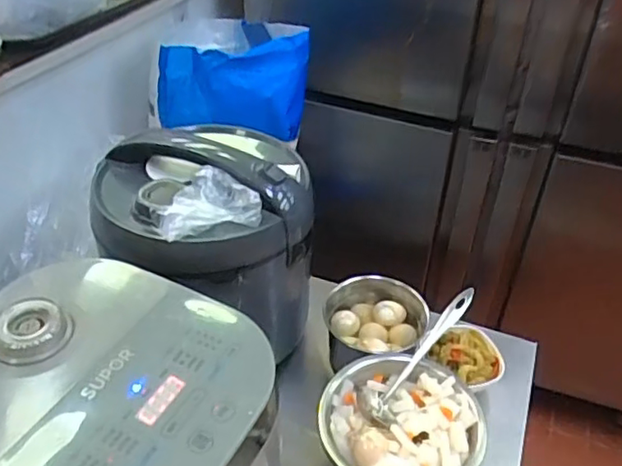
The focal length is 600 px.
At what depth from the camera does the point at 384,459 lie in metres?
0.648

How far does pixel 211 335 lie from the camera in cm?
59.2

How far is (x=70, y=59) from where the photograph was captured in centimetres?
91.3

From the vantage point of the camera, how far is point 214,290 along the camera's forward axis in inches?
26.52

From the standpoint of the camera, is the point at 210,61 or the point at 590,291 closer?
the point at 210,61

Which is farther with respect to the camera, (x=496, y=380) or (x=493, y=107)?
(x=493, y=107)

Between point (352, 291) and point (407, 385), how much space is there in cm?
17.8

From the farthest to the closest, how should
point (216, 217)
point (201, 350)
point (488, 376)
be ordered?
point (488, 376) → point (216, 217) → point (201, 350)

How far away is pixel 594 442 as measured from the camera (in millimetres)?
1611

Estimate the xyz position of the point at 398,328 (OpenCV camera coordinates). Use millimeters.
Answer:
(126, 137, 858)

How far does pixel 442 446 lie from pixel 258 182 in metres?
0.363

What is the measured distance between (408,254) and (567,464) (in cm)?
83.0

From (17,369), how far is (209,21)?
765 millimetres

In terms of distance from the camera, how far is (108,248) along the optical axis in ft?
2.287

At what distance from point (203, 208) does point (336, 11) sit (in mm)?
896

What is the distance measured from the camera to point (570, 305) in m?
1.708

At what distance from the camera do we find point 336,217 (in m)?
1.850

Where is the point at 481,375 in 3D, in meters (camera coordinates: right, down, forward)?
(0.231, 0.193, 0.811)

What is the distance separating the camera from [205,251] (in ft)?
2.196

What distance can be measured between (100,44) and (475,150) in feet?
2.478

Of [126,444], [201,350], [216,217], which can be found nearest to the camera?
[126,444]

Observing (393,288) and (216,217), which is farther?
(393,288)

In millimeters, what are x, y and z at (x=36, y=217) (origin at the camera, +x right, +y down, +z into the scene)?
(-391, -23, 877)
